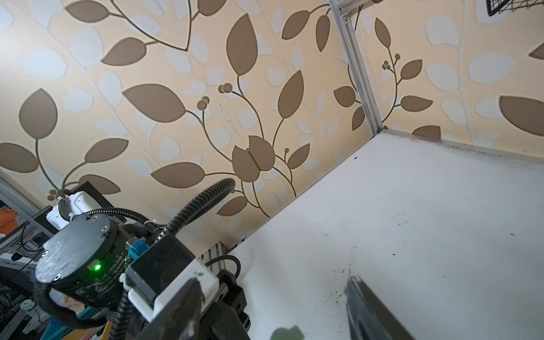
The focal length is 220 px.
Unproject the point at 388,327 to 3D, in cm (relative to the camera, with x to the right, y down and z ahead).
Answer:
(3.5, 4.5, 6.7)

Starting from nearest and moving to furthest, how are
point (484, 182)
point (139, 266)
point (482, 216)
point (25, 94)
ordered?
point (139, 266), point (482, 216), point (484, 182), point (25, 94)

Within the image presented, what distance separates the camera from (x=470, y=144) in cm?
57.9

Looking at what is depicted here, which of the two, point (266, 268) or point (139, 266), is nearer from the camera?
point (139, 266)

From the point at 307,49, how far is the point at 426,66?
13.39 inches

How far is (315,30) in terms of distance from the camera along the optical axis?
700mm

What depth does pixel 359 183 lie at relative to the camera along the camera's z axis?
0.662 meters

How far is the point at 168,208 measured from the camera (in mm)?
706

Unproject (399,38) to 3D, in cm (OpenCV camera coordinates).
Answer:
(34.8, -33.6, 58.6)

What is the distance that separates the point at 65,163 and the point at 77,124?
0.349 ft

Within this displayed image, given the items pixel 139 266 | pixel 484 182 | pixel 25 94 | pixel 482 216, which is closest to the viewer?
pixel 139 266

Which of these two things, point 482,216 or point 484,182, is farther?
point 484,182

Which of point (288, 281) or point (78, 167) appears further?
point (78, 167)

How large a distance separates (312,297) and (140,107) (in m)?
0.628

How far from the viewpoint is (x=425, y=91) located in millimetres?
607

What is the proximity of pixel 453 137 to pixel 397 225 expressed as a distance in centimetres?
32.7

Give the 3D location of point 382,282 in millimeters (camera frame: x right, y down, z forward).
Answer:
(213, 204, 424)

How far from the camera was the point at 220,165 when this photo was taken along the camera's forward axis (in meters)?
0.722

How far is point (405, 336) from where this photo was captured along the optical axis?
6.4 centimetres

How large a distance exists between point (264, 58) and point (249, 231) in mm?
569

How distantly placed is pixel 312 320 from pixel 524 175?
0.508 metres

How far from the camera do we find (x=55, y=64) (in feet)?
1.714

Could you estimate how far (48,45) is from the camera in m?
0.509
